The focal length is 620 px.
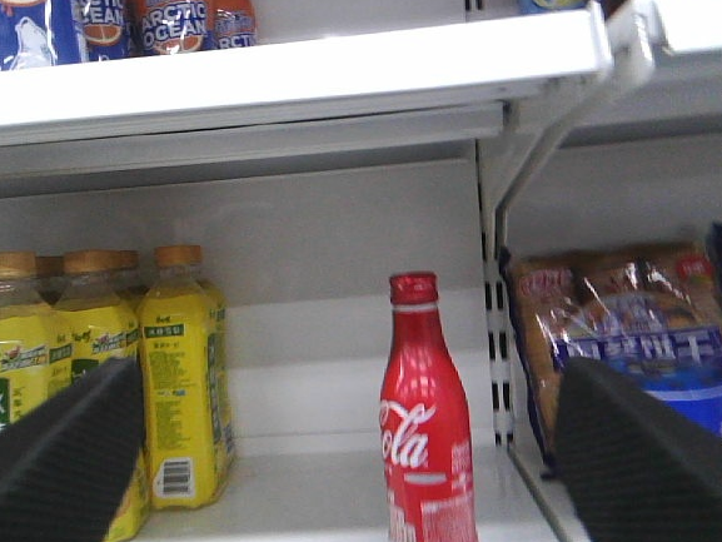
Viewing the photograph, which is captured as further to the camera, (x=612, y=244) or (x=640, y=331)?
(x=612, y=244)

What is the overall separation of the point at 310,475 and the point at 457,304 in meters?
0.215

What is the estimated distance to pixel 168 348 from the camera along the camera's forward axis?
1.686 feet

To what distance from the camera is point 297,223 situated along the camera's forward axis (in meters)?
0.622

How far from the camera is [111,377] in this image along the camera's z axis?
4.13 inches

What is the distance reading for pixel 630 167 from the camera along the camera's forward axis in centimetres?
60.3

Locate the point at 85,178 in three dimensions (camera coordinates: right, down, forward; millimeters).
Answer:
(-235, -80, 529)

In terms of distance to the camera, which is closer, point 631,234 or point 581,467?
point 581,467

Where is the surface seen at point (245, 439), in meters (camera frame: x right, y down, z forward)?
(-0.116, 0.172, 0.638)

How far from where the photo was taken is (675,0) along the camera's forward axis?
0.868ft

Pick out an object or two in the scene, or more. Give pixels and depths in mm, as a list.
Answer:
- snack packet [626,342]: 527 mm
- coke [428,423]: 354 mm

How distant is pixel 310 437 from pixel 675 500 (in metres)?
0.578

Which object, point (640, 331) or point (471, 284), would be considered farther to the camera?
point (471, 284)

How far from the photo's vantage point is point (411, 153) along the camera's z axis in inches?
22.35

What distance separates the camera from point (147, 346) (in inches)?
20.21

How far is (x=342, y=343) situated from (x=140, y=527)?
0.242m

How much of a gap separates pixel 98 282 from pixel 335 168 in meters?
0.242

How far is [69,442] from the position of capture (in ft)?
0.299
